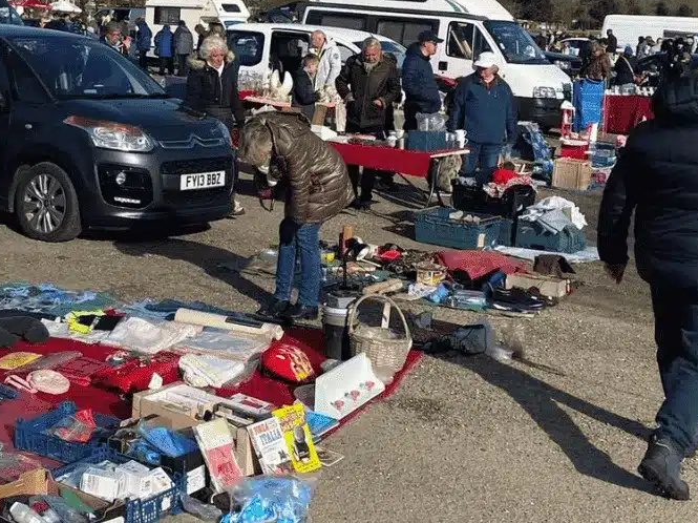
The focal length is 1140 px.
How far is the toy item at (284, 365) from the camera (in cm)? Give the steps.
Opposite edges: (263, 351), (316, 375)
Real span ≈ 33.8 cm
Apparent span = √((316 - 263)² + (375 - 351)²) = 58 px
Depth = focal length · real span / apparent span = 1140 · 33.8 / 58 = 664.3 cm
